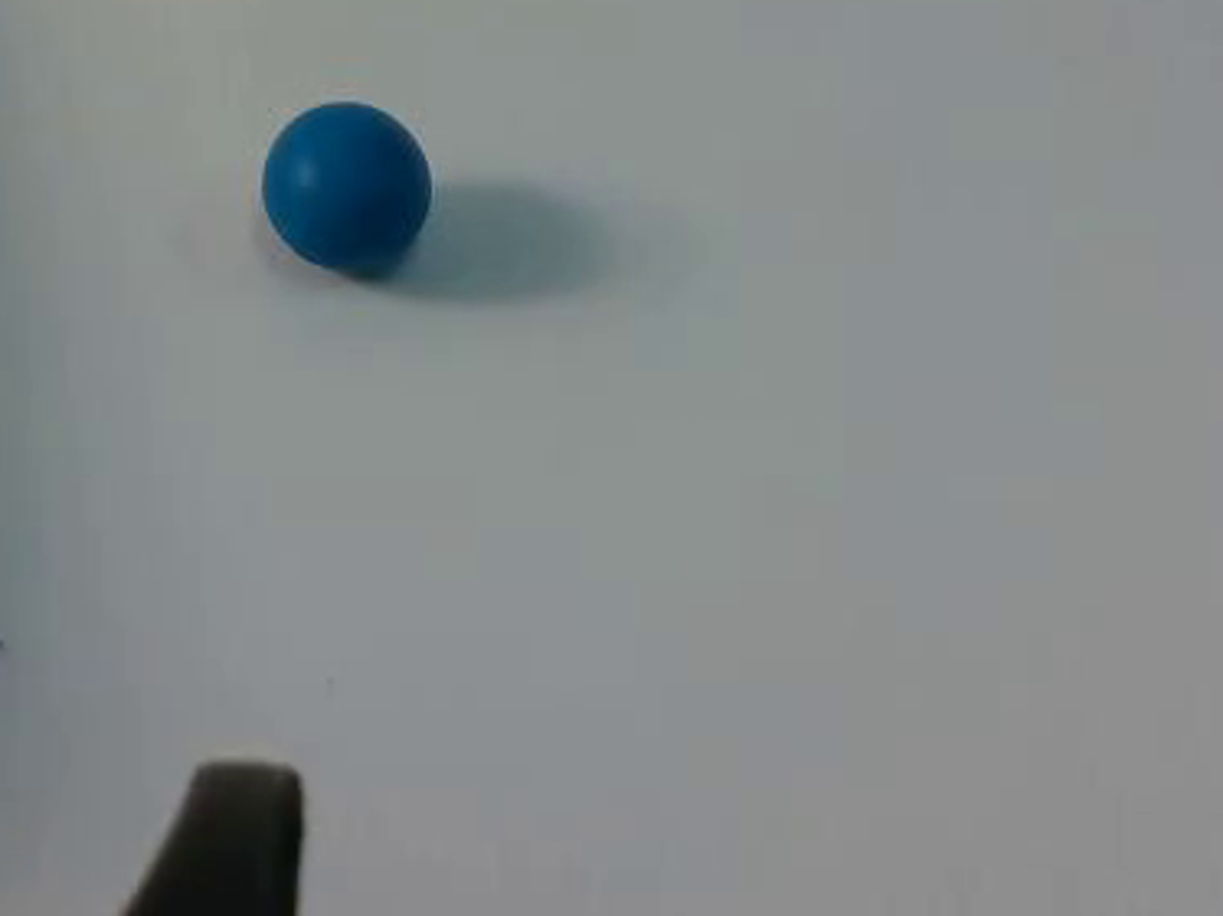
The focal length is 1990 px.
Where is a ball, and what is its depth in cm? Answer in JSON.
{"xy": [348, 181], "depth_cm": 49.6}
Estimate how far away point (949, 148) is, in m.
0.549
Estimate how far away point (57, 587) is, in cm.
46.4
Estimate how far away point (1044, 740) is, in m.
0.431
